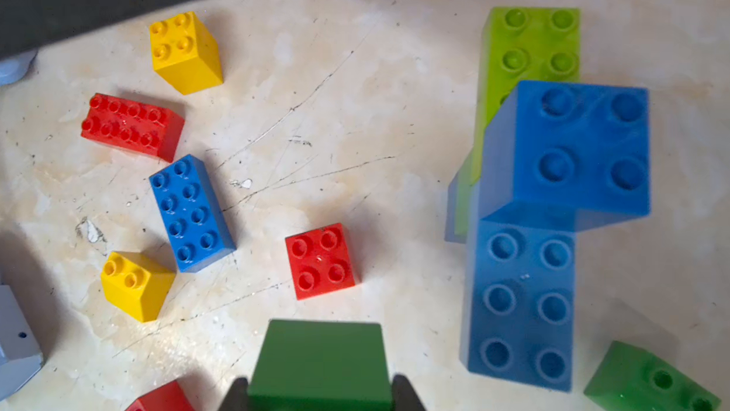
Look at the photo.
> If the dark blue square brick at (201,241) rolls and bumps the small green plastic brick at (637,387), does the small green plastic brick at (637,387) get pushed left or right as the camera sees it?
Right.
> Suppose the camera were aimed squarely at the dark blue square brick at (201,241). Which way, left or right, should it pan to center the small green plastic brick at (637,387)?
Right.
